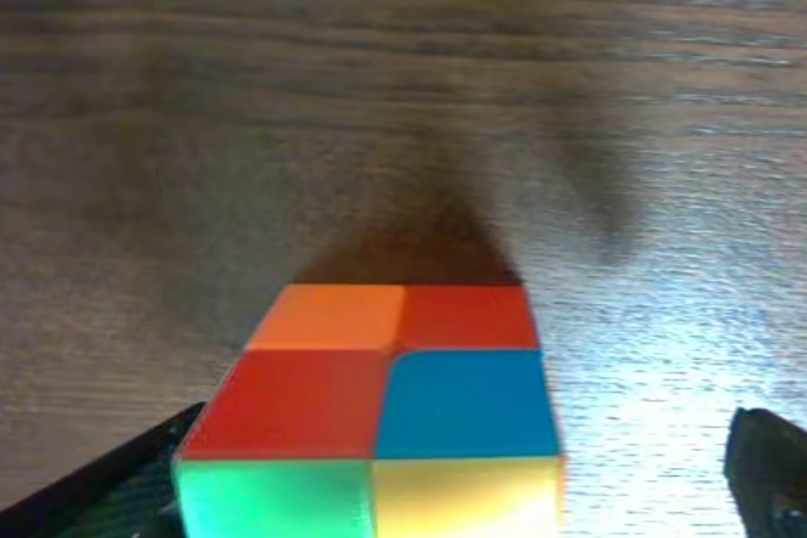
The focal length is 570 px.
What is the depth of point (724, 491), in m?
0.14
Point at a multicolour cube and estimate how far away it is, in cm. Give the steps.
Pixel: (374, 439)
Edges: (203, 413), (551, 413)
Apparent size = 551 - 203 = 348 px
True size ≈ 4.7 cm
Distance = focal length × true size / apparent size = 570 × 4.7 / 348 = 7.7 cm
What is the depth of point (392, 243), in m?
0.12
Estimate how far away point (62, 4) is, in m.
0.10
